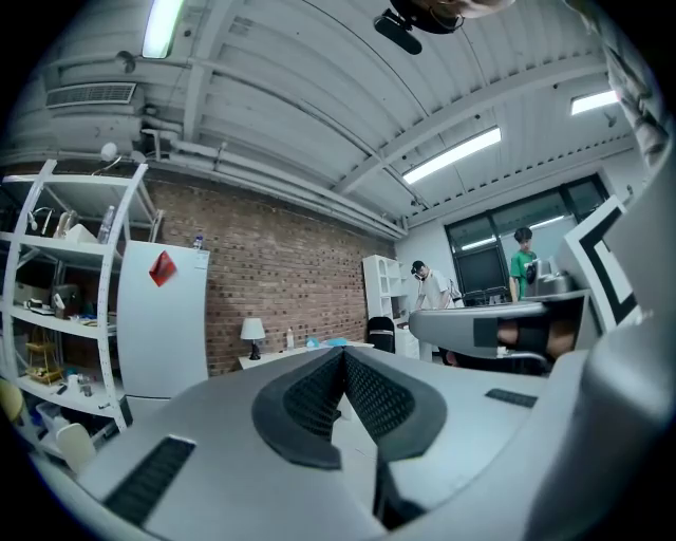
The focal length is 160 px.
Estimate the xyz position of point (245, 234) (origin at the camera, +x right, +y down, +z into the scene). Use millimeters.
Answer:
(-976, -336, 1492)

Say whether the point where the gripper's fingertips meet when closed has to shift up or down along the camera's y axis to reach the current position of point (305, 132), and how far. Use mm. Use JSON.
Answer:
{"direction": "up", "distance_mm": 1448}

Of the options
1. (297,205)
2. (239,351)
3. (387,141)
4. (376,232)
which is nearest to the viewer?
(239,351)

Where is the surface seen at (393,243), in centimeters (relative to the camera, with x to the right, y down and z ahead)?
(120.7, -52.2, 349.3)

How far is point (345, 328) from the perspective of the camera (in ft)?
6.760

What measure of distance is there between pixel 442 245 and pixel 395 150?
2.061m

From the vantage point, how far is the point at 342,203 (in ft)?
7.003

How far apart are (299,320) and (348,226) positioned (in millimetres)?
1650

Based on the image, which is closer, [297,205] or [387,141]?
[387,141]

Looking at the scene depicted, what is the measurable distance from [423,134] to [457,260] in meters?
2.416

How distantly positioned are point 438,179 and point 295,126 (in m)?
2.128

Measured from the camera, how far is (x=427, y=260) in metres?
2.909

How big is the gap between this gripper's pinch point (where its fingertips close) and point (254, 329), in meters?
1.368

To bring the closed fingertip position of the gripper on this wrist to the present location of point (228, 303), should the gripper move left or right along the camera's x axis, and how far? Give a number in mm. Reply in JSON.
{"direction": "left", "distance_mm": 1015}

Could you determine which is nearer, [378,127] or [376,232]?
[378,127]

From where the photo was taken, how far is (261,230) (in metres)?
1.616

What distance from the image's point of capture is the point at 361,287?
8.043 ft

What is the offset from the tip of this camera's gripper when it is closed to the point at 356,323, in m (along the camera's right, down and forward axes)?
(0.226, 0.769, 2.091)

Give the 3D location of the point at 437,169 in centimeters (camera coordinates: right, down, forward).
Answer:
(107.7, -107.2, 144.2)

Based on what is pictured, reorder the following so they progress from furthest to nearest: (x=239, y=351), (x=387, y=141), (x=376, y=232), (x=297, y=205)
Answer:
(x=376, y=232), (x=297, y=205), (x=387, y=141), (x=239, y=351)

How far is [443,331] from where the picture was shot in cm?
10.5

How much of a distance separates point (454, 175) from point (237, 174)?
2899 millimetres

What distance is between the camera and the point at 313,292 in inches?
73.73

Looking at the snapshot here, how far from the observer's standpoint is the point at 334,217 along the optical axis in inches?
95.30

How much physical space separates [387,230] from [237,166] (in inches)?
98.66

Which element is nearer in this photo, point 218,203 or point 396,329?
point 218,203

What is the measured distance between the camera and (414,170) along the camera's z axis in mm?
1487
